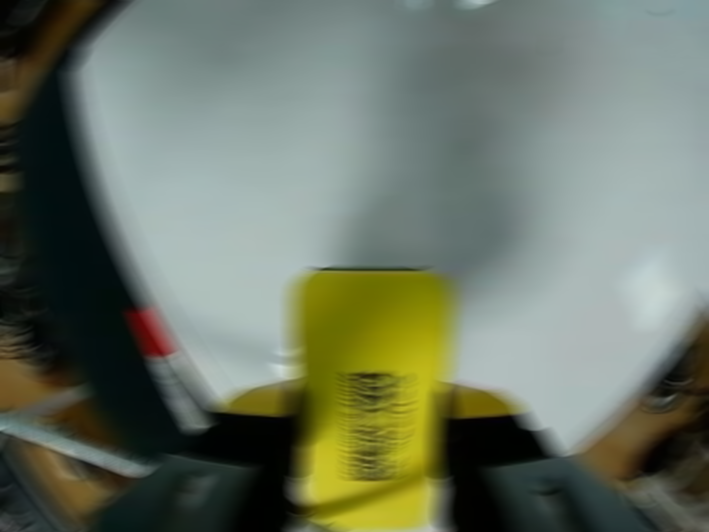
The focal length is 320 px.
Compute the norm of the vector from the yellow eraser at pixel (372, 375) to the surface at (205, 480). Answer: Roughly 0.064 meters
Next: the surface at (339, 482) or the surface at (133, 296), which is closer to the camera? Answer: The surface at (339, 482)
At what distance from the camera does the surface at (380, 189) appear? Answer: Roughly 0.179 meters
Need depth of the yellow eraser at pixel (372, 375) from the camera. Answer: Roughly 0.103 meters
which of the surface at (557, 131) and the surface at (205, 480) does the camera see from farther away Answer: The surface at (557, 131)
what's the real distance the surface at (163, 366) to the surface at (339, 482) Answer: Roughly 0.167 meters
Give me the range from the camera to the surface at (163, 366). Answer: Roughly 0.197 meters
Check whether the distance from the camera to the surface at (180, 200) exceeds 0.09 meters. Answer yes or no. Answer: Yes
